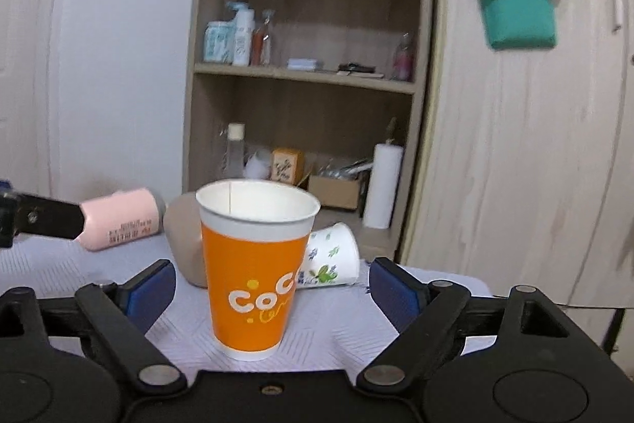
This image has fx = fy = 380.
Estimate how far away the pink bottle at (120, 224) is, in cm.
46.4
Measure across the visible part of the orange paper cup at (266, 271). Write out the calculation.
Physical span ≈ 14.0 cm
Opposite edges: (255, 180), (276, 348)
Span in pixels = √((276 − 255)² + (348 − 180)²) = 169 px
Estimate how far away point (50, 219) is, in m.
0.15
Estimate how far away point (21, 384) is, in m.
0.05
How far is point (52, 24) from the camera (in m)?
1.25
